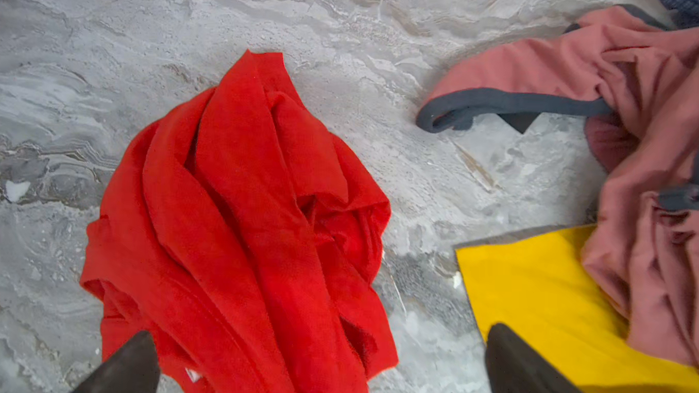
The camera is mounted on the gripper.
[request] If the gripper is at the image centre, which way, left or right, must it move in the image to get away from the red cloth at [235, 234]?
[reply] right
[request] Could the gripper sweep through the whole right half of the photo and hit the part of the dusty-rose garment at [688, 271]?
[reply] yes
[request] To centre the red cloth at [235, 234] in the photo, should the camera be panned left or right?
[reply] left
[request] Which side edge of the image is the dusty-rose garment at [688, 271] not close to, right or left?
[reply] left
